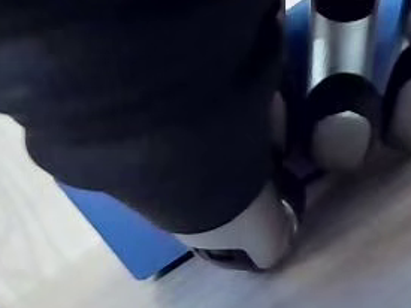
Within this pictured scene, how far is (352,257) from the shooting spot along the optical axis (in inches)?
3.41

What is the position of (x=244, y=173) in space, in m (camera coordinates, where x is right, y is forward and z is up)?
(0.007, 0.081, -0.003)

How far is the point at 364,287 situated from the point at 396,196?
35mm

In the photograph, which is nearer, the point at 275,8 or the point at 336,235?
the point at 275,8

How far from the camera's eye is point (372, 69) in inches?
5.14

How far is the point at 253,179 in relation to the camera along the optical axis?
8.4 centimetres

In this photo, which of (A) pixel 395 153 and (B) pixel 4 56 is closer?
(B) pixel 4 56

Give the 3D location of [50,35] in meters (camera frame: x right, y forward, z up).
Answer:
(-0.016, 0.053, 0.012)

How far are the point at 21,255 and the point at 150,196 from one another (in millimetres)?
332

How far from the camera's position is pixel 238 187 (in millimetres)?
82

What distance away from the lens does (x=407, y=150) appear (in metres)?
0.119

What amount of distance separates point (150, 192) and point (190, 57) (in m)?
0.026

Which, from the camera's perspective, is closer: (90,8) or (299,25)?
(90,8)

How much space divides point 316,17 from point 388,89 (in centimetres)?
2.7

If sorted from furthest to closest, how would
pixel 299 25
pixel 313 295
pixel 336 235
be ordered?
pixel 299 25, pixel 336 235, pixel 313 295

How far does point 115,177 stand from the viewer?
7.3 cm

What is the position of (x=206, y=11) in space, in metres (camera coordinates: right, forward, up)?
(0.000, 0.056, 0.017)

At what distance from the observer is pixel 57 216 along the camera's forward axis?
1.216 ft

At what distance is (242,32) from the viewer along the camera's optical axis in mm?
61

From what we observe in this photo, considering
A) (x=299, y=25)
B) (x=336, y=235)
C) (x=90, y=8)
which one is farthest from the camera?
(x=299, y=25)

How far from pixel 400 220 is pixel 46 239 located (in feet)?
1.087

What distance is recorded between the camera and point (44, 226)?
1.217 feet

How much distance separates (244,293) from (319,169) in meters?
0.048
